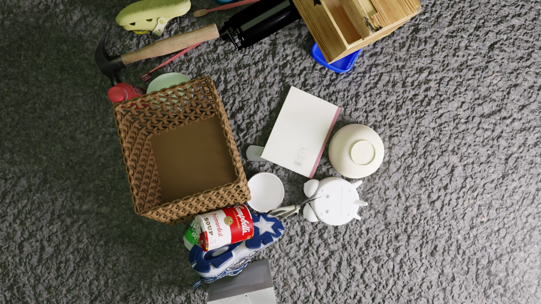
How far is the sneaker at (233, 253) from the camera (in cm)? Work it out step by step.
Edge pixels: (194, 270), (281, 222)
True size parallel to the image plane ≈ 25.7 cm
Size in the image = √((281 − 194)² + (270 − 222)²) = 99 px
Focal length ≈ 390 px
Distance = focal length × true size ÷ size in the image = 390 × 25.7 ÷ 99 = 101.2 cm
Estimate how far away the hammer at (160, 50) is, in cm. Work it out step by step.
Edge pixels: (104, 74), (215, 23)
True size parallel to the image plane ≈ 30.1 cm
Size in the image = √((215 − 104)² + (74 − 23)²) = 122 px
Distance = focal length × true size ÷ size in the image = 390 × 30.1 ÷ 122 = 96.2 cm
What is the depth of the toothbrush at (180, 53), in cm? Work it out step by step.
Edge pixels: (142, 79), (199, 42)
True size parallel to the image plane ≈ 17.7 cm
Size in the image = √((199 − 142)² + (79 − 42)²) = 68 px
Distance = focal length × true size ÷ size in the image = 390 × 17.7 ÷ 68 = 101.5 cm
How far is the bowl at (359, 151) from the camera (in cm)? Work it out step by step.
Edge pixels: (328, 151), (384, 151)
True size parallel to the image plane ≈ 14.8 cm
Size in the image = 384 − 328 = 56 px
Distance = focal length × true size ÷ size in the image = 390 × 14.8 ÷ 56 = 103.1 cm
